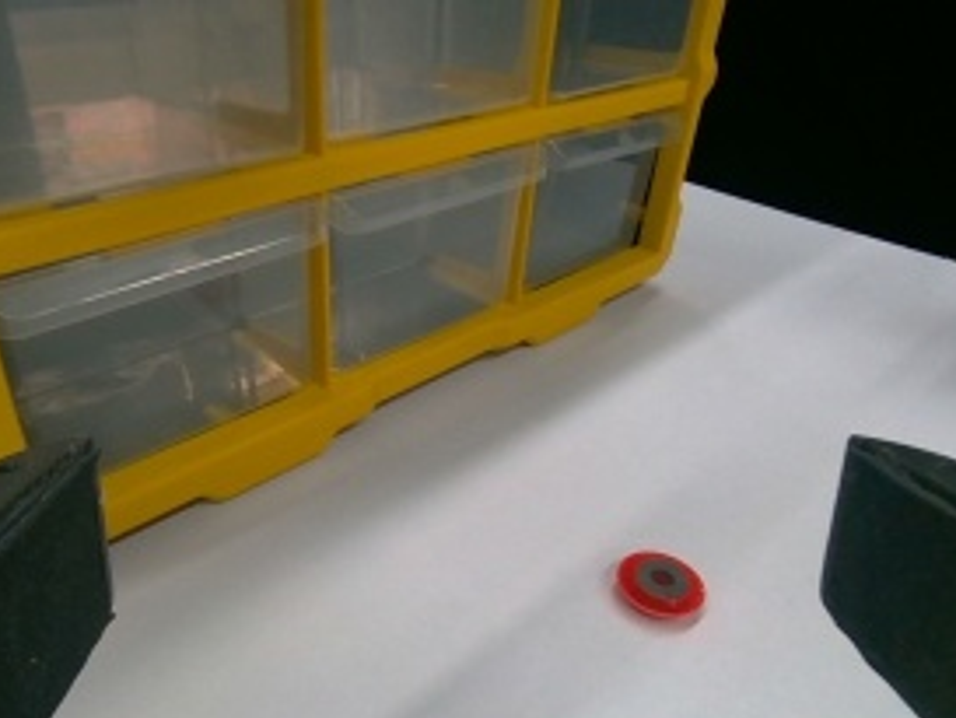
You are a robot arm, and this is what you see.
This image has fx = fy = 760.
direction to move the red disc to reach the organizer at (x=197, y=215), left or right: left
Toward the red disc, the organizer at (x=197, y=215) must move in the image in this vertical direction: down.
